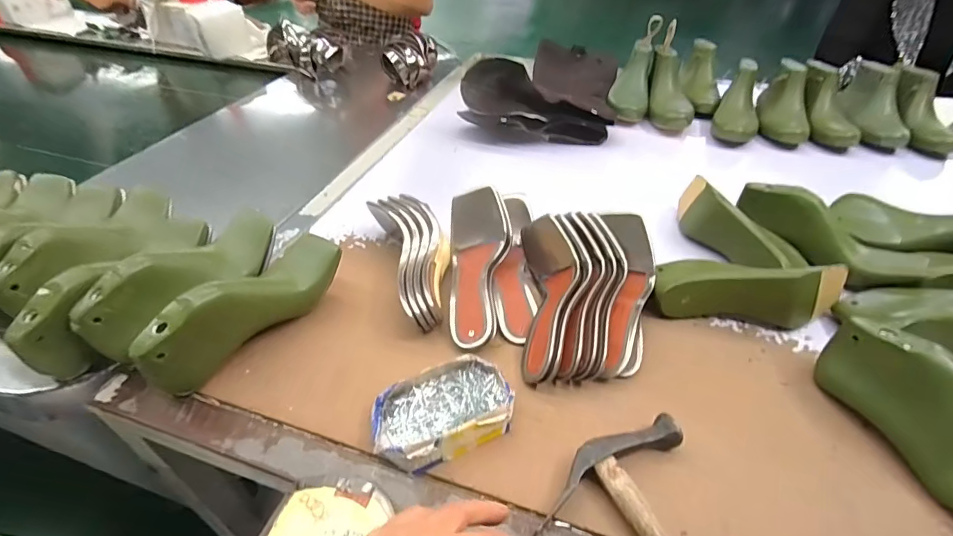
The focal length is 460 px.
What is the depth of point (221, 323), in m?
0.453
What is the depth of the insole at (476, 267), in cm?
56.1
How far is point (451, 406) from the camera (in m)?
0.417
